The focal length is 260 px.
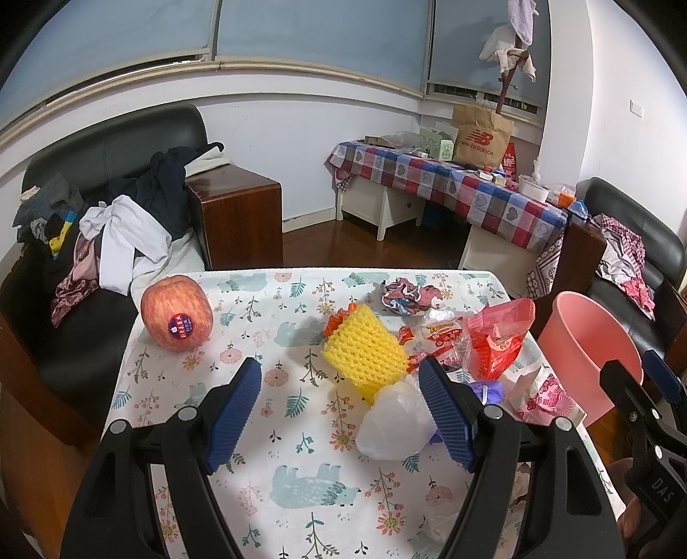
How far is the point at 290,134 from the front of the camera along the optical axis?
121.3cm

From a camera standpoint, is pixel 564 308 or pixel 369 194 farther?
pixel 369 194

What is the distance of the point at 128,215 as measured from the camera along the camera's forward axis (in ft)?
1.476

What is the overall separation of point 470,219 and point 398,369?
1.031 metres

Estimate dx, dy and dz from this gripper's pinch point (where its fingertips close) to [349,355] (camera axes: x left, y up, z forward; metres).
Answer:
(-0.007, -0.016, 0.076)

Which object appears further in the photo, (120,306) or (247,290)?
(120,306)

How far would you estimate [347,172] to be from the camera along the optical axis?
4.842 feet

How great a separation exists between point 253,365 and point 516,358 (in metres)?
0.313

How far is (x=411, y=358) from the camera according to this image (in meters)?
0.246

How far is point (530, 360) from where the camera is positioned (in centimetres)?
26.6

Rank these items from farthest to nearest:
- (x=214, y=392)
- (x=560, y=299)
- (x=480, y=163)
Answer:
1. (x=480, y=163)
2. (x=560, y=299)
3. (x=214, y=392)

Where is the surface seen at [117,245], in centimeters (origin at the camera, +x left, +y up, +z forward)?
(52.0, 10.8, 44.3)

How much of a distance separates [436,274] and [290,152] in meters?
1.234

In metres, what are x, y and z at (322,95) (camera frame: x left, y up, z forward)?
(0.102, 1.059, 1.140)

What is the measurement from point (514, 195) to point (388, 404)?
107.8 cm

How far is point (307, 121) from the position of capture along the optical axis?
1221 mm

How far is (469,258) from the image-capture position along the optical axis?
1188mm

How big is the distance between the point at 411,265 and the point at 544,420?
1.218 meters

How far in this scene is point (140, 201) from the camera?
0.494 meters

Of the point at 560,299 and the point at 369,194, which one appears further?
the point at 369,194

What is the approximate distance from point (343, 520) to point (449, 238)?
179.0 centimetres

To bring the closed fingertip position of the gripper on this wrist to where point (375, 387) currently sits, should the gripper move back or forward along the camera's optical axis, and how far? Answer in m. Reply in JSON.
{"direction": "forward", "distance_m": 0.089}

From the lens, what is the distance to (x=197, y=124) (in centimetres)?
73.7

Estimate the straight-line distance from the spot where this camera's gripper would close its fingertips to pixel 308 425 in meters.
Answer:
0.113

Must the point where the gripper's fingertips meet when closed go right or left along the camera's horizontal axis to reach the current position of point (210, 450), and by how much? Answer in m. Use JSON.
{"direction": "left", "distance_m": 0.039}

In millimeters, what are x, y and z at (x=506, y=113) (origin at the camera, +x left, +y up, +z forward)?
(-1059, 1152, 1165)

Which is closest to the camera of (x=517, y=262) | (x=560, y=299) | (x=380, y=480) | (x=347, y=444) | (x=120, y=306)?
(x=380, y=480)
